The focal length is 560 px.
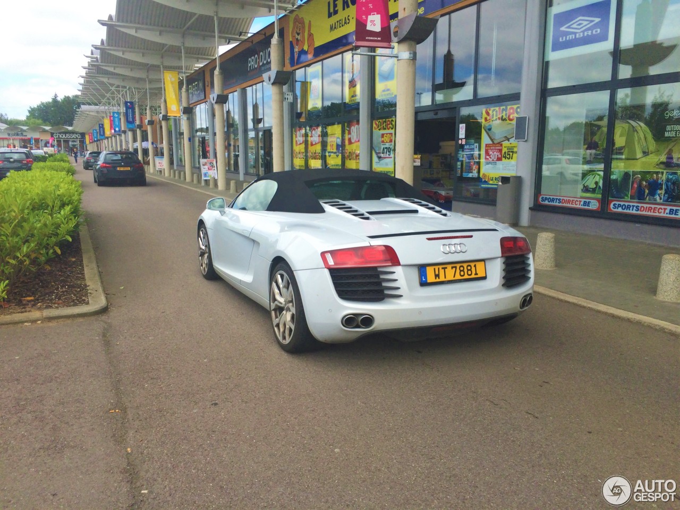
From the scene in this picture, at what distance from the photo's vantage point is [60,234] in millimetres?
6633

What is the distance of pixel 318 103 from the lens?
20.6 meters

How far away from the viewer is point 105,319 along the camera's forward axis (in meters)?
5.43

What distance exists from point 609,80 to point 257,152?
1986cm

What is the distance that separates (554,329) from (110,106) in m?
77.1

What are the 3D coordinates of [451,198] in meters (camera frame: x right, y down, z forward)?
(2.86, -1.45, 14.43)

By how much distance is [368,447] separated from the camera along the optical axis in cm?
303

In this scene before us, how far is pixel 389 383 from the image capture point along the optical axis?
12.7 ft

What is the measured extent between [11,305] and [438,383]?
439cm

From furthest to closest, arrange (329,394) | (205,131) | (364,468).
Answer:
(205,131) > (329,394) > (364,468)

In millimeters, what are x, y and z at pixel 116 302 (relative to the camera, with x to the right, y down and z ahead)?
(-2401, 505, 6043)

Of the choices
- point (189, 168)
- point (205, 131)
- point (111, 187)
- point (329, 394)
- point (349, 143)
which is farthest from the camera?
point (205, 131)

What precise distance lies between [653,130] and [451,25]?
231 inches

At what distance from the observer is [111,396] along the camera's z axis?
3.69m

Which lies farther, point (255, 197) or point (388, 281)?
point (255, 197)

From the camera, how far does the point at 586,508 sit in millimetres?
2514

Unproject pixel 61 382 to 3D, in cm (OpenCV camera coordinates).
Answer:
(-194, 89, 392)

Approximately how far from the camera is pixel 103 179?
24828 millimetres

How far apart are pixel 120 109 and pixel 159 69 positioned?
2320 centimetres

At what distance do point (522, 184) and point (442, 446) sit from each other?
9594 mm

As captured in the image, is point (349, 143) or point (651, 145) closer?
point (651, 145)

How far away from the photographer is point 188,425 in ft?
10.8

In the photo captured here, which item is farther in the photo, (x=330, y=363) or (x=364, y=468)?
(x=330, y=363)
